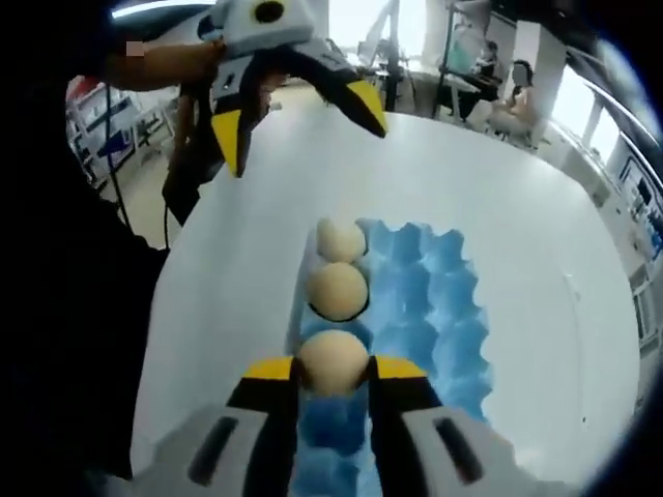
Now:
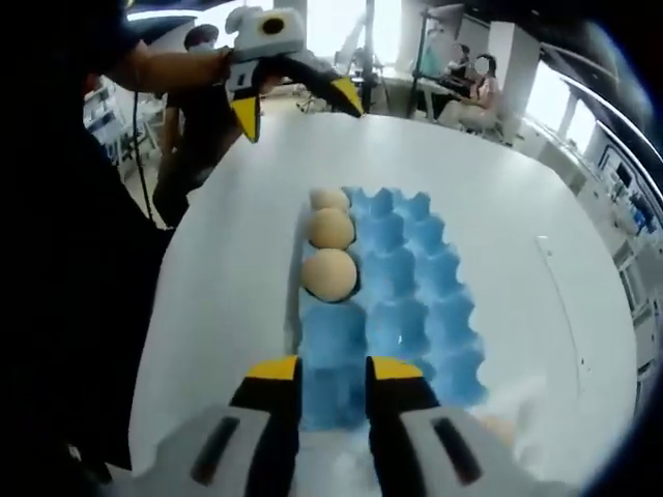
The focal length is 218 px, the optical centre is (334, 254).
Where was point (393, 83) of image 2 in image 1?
[419, 77]
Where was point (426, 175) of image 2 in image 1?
[458, 196]
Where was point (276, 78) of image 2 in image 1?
[278, 75]
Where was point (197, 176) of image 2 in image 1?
[208, 170]
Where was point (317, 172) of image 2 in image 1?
[331, 187]
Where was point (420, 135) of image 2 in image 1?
[451, 141]
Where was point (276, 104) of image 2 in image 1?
[298, 93]
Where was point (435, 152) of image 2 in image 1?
[468, 165]
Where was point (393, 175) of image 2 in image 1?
[421, 196]
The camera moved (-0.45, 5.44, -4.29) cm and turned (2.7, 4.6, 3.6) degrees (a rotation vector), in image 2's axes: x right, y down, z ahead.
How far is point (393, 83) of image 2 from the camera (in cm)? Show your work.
In image 1: (419, 77)
Lens distortion: too large to triangulate
Depth ≈ 147.8 cm
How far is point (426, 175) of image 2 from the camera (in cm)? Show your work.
In image 1: (458, 196)
Lens distortion: too large to triangulate
Depth ≈ 33.0 cm
